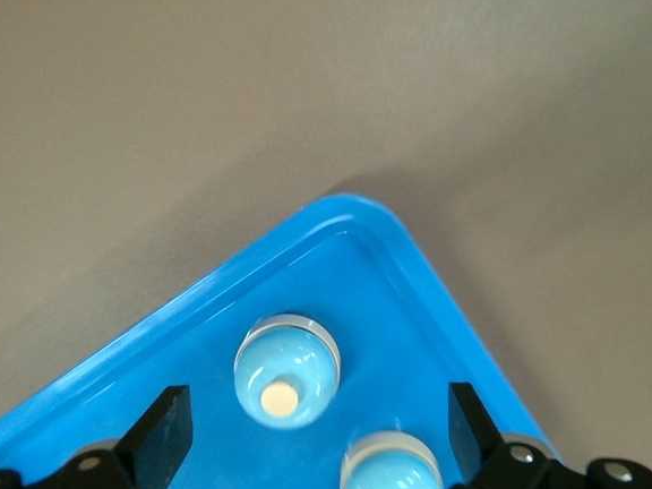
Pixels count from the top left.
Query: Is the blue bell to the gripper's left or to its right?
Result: left
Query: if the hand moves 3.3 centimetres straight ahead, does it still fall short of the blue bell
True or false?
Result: true
